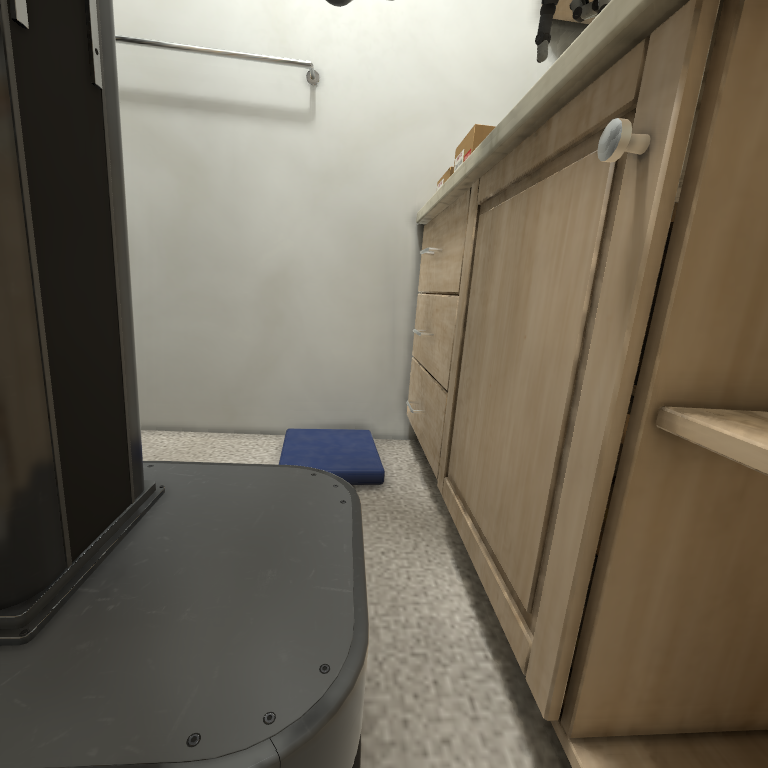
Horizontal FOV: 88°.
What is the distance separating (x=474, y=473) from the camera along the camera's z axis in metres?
0.684

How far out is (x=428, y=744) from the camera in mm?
488

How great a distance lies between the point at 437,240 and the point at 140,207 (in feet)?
3.061

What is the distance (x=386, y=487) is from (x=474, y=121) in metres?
1.174

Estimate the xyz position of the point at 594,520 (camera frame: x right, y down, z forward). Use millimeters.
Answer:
(196, 127, 368)

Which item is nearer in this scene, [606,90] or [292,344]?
[606,90]

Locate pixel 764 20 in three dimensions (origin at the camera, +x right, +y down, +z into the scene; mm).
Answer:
(259, -248, 269)

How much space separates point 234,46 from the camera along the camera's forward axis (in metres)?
1.159

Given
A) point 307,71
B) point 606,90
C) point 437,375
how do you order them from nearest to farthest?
point 606,90
point 437,375
point 307,71

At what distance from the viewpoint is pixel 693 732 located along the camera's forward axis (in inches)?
16.76

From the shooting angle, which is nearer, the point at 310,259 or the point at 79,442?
the point at 79,442

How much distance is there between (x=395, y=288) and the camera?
4.466 feet

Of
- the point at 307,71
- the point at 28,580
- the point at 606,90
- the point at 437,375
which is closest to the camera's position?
the point at 28,580

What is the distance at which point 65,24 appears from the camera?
12.92 inches

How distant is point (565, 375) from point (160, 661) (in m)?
0.444

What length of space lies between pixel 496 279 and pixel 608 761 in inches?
23.36

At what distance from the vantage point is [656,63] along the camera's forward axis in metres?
0.312

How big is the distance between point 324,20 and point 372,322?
0.892 m

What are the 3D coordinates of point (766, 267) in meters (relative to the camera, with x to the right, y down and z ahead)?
(0.300, -0.091, 0.311)

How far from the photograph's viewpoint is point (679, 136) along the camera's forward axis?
295 mm

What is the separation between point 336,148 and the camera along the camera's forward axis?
1.245 metres

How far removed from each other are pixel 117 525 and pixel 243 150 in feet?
3.884

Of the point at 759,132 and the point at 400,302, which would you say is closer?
the point at 759,132
